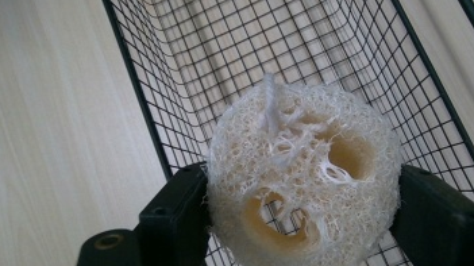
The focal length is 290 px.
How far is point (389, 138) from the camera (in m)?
0.076
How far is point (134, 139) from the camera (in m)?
0.244
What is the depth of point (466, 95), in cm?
21.6
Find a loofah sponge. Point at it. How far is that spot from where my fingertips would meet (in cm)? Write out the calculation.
Where the fingertips would meet: pixel (295, 176), depth ≈ 11.2 cm
Loofah sponge: pixel (305, 149), depth ≈ 7.0 cm
Ahead = object depth - fingertip depth = 7.0 - 11.2 = -4.2 cm
Right of the fingertips ≈ -0.1 cm
Down from the fingertips ≈ -0.9 cm
Total distance = √(ahead² + right² + down²) = √((-4.2)² + (-0.1)² + (-0.9)²) = 4.3 cm
